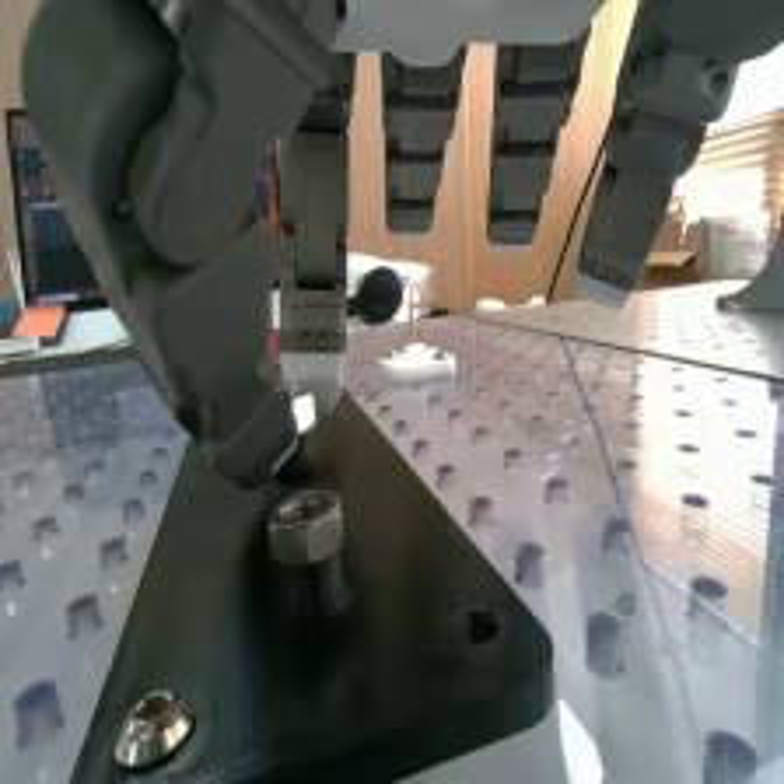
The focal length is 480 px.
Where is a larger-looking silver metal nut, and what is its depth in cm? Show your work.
Location: (306, 526)
Opposite edges: (306, 491), (306, 565)
Size in the image = 565 - 491 = 74 px
Actual size ~ 1.3 cm
Depth = focal length * actual size / size in the image = 480 * 1.3 / 74 = 8.4 cm
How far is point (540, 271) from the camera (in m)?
3.118
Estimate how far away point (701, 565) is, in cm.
10.2
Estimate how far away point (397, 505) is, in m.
0.124
